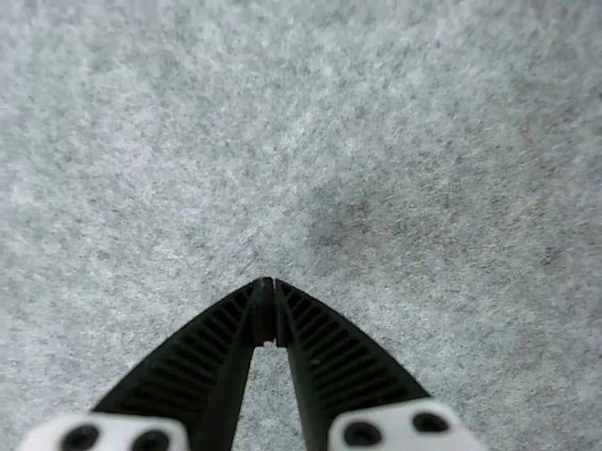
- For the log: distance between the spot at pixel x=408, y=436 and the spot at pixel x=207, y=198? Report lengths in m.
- Approx. 0.093 m
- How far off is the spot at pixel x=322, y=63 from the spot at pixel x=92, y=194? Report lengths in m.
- Approx. 0.083 m
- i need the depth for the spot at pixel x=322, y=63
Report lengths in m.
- Approx. 0.120 m
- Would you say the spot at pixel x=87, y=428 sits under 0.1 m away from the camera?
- Yes
